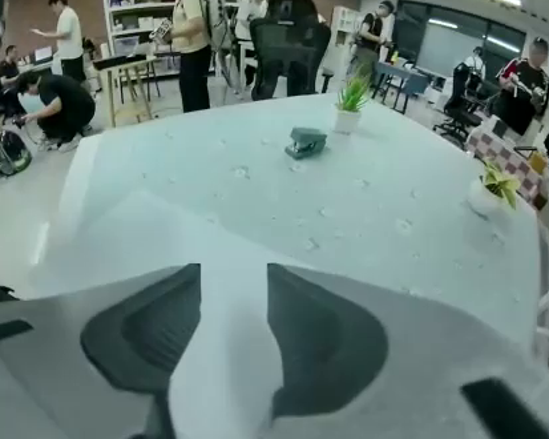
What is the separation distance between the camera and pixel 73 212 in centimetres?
15.9

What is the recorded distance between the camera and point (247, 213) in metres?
0.212

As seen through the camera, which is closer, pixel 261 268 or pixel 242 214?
pixel 261 268

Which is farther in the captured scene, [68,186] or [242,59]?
[242,59]

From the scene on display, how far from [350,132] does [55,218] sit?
48.8 cm

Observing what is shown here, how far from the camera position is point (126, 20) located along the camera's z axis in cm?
167.8

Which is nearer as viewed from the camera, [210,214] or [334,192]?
[210,214]

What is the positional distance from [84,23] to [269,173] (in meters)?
4.822

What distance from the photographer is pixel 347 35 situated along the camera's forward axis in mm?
4325

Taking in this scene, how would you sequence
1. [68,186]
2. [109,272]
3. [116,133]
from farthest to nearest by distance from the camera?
[116,133], [68,186], [109,272]

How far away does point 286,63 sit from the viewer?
1082 mm

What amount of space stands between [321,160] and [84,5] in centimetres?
491.1

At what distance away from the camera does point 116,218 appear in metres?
0.171

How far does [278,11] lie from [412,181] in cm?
122.0

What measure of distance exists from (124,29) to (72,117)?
2.499 meters

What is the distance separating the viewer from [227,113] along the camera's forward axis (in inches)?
14.35

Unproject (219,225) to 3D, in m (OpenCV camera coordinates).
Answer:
(-0.053, 0.007, 0.196)

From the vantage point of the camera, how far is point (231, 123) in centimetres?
33.9

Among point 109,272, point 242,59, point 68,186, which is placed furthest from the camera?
point 242,59

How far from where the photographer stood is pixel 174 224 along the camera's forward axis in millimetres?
186

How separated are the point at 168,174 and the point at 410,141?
483 mm

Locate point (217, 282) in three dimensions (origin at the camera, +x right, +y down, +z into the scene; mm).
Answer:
(-45, 53, 162)

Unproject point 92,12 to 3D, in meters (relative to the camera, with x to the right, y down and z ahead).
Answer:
(-3.144, -3.543, 1.334)
